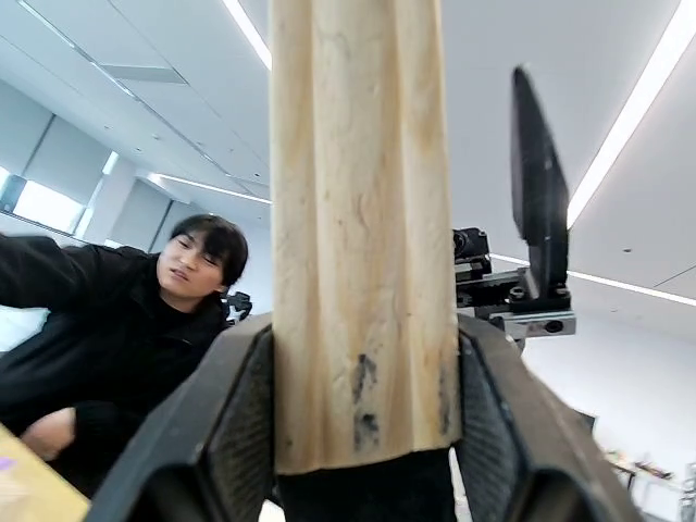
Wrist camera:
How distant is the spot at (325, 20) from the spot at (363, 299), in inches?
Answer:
around 3 in
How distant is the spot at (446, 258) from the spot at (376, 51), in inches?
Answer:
around 2 in
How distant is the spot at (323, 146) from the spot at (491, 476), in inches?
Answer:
around 3 in
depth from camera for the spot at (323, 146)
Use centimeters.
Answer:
around 8 cm
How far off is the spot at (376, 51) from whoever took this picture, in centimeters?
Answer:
around 8 cm
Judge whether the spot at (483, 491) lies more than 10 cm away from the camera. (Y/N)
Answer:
N
